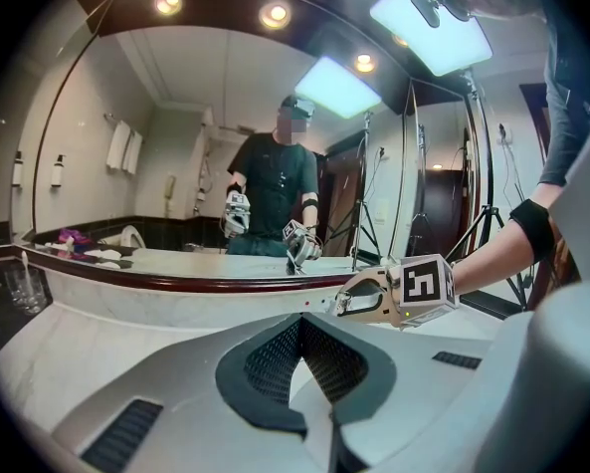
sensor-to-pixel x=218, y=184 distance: 74 in
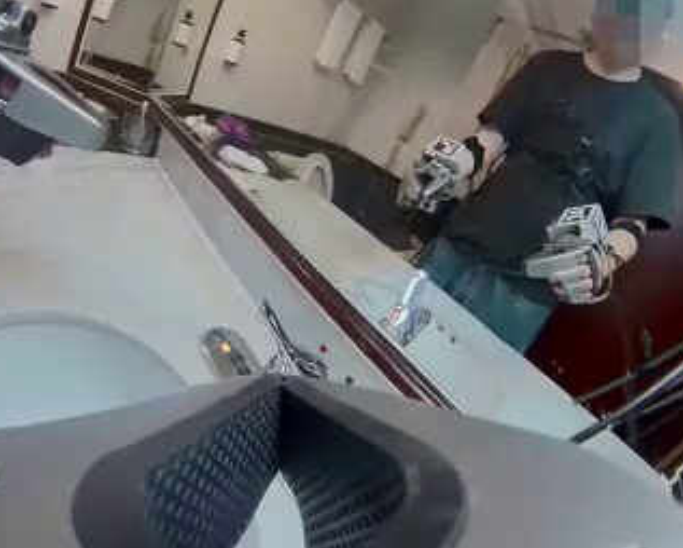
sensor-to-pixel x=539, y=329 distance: 34 in
